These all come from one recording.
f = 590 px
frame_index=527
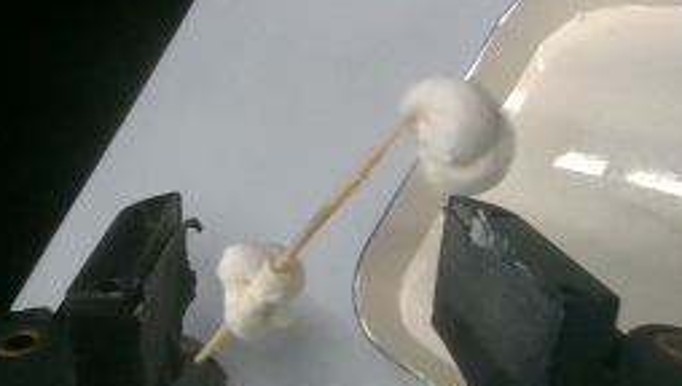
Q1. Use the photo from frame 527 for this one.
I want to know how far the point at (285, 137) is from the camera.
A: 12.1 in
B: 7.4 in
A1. A

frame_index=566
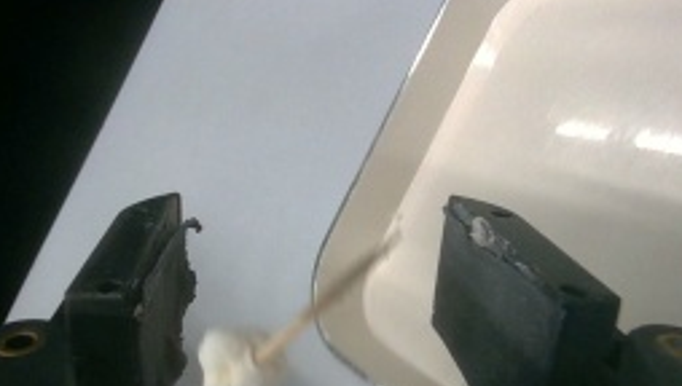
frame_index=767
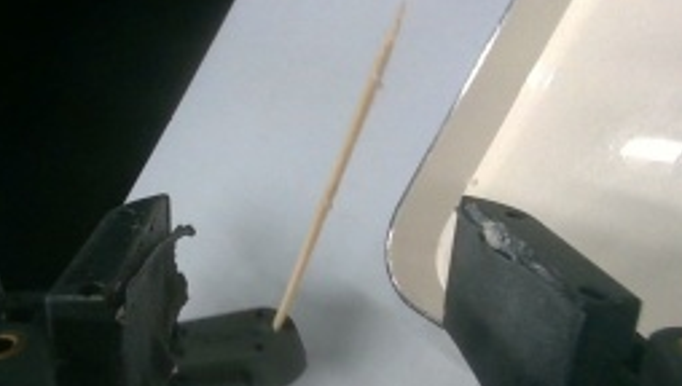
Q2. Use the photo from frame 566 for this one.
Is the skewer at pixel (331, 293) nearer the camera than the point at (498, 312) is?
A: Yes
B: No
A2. B

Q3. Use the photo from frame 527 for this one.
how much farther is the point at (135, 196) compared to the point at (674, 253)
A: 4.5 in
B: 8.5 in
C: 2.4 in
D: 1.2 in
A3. B

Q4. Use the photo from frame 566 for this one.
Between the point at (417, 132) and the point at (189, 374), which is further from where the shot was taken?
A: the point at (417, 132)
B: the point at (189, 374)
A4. B

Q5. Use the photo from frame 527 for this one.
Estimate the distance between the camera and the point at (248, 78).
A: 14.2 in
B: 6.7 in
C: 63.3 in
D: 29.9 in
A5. A

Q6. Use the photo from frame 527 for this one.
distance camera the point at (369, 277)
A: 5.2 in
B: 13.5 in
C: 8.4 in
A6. C

